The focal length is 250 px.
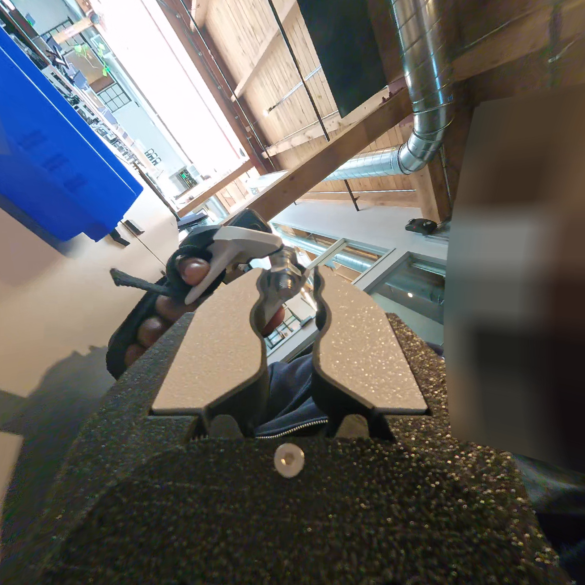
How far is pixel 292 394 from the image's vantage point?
383 millimetres

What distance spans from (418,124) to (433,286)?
133.3 cm

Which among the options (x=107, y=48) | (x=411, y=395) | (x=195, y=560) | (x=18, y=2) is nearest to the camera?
(x=195, y=560)

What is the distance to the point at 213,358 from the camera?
0.07m

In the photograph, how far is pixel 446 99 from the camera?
5.612ft

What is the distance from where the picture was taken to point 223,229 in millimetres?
172

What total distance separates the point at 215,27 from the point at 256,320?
21.956 feet

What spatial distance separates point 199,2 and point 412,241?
522.2 centimetres

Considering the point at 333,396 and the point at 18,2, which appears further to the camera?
the point at 18,2

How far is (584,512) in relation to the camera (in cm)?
18.3

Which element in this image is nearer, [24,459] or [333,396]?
[333,396]

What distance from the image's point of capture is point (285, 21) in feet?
9.84

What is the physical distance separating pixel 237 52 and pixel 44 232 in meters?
6.01

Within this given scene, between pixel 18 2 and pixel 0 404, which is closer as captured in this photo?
pixel 0 404

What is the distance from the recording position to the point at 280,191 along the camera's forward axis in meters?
1.87

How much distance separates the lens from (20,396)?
0.14 m

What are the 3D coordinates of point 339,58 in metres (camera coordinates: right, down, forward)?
(0.364, -1.795, 1.906)

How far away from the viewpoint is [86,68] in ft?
14.27

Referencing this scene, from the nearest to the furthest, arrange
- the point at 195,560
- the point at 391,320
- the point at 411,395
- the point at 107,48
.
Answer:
the point at 195,560 → the point at 411,395 → the point at 391,320 → the point at 107,48

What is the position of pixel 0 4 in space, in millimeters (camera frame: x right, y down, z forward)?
(-2911, -2870, 2471)

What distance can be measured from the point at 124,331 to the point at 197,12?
652.0 centimetres

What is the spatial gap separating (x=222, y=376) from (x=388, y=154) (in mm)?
2773

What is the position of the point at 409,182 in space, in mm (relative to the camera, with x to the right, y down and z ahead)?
(1573, -1481, 3347)
